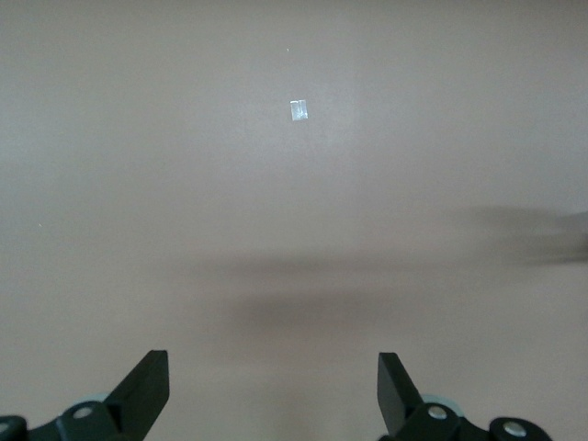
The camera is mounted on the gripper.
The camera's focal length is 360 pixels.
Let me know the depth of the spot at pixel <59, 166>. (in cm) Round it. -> 58 cm
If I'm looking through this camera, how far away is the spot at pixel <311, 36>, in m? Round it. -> 0.54 m
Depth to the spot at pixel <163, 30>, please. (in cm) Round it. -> 54 cm
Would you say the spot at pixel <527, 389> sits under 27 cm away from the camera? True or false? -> false
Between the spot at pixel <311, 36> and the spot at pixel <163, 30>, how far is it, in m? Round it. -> 0.23 m
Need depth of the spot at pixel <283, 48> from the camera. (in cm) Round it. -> 54 cm
